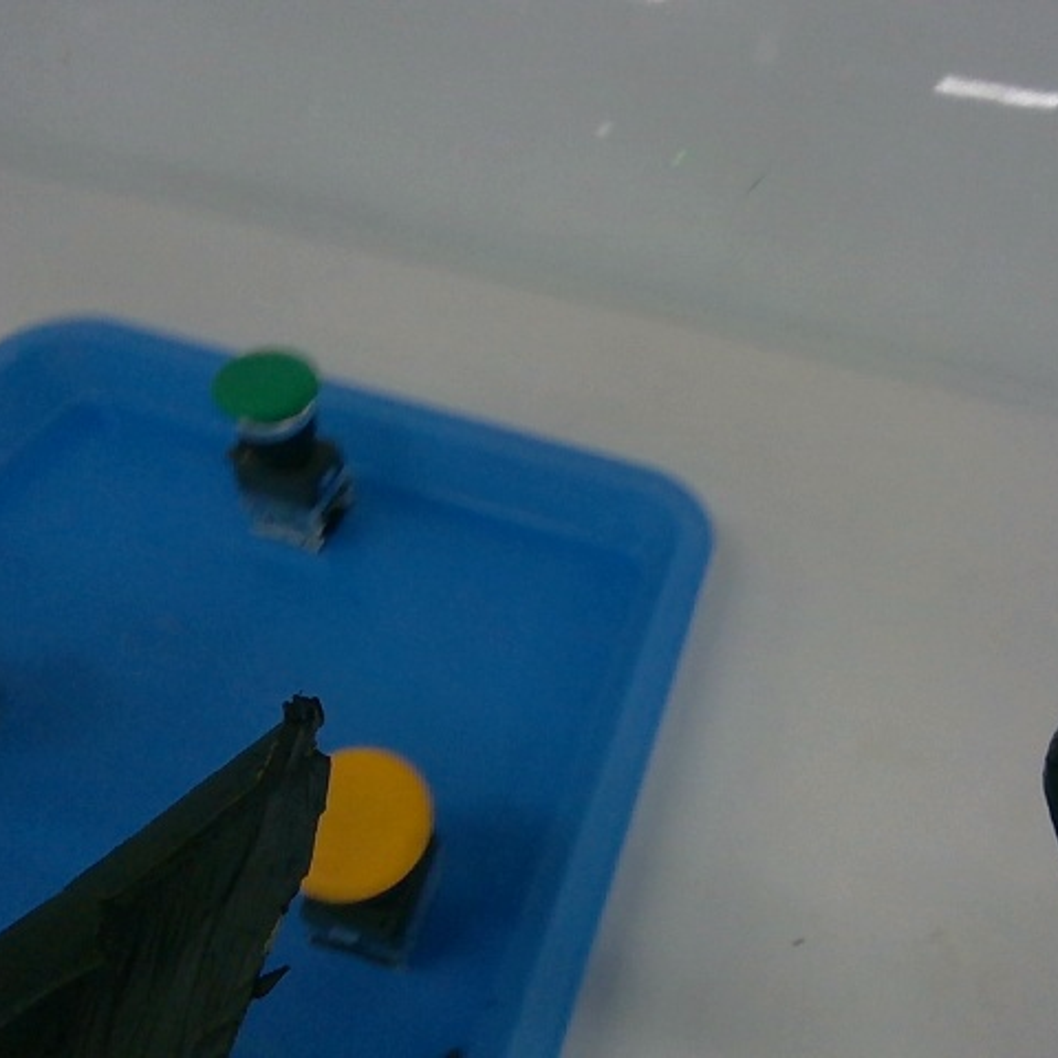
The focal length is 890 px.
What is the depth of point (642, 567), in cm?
36.9
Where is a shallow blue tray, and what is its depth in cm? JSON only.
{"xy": [486, 627], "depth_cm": 34.5}
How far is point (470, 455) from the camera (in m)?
0.374
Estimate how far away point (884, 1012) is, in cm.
27.1
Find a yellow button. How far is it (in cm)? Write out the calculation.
Position in the image: (378, 821)
Edges: (357, 900), (391, 752)
Span in the image = √((391 - 357)² + (900 - 752)²) = 152 px
Physical span ≈ 3.6 cm
Distance = focal length · physical span / span in the image = 890 · 3.6 / 152 = 21.1 cm
